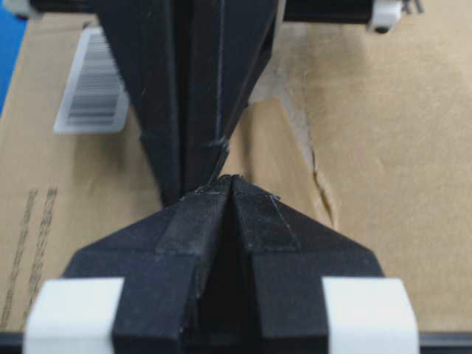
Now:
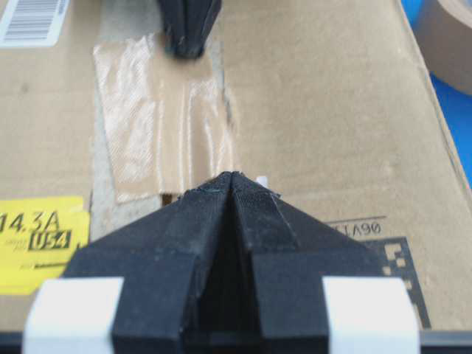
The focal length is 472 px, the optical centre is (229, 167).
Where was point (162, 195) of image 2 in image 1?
hidden
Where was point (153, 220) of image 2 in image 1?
on the gripper
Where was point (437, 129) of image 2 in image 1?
out of view
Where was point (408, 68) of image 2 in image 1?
out of view
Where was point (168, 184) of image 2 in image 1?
hidden
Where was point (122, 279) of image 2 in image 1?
on the gripper
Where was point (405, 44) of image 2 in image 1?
out of view
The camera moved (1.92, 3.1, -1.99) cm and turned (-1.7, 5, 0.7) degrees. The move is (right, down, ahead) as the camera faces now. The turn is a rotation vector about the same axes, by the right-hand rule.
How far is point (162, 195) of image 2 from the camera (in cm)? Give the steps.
In image 1: hidden, so can't triangulate
Depth ≈ 14.8 cm
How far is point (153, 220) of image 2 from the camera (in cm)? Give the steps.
In image 1: it moves with the camera, so can't triangulate
Depth ≈ 9.8 cm
